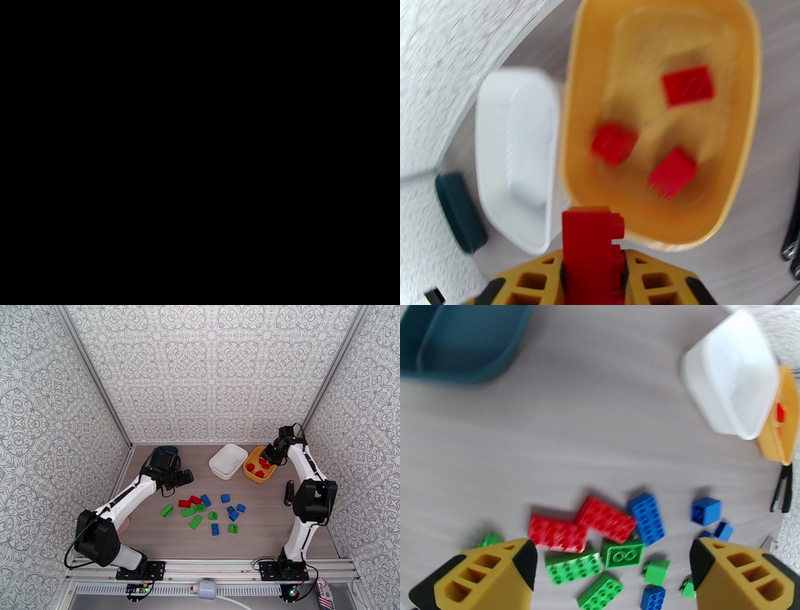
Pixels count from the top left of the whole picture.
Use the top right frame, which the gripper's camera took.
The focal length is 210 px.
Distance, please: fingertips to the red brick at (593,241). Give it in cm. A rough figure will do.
~2 cm

